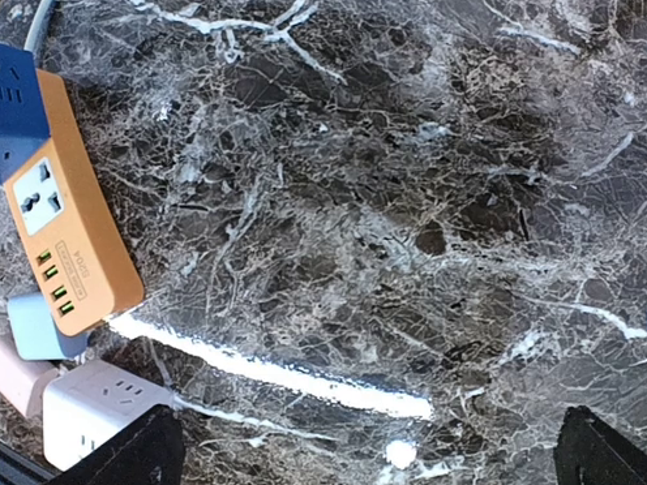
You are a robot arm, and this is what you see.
> To move the pale blue power strip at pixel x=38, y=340 toward the frame edge it is already nearest, should the wrist yaw right or left?
right
> Would a sideways shift to the camera's left take the gripper toward or away from the pale blue power strip?
toward
> Should an alarm that triggers when the white adapter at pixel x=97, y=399 is left of the gripper in the camera view stay silent?
no
> If a scanner read this picture from top to bottom, which of the blue cube socket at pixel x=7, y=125 or the pale blue power strip would get scanned first?
the blue cube socket
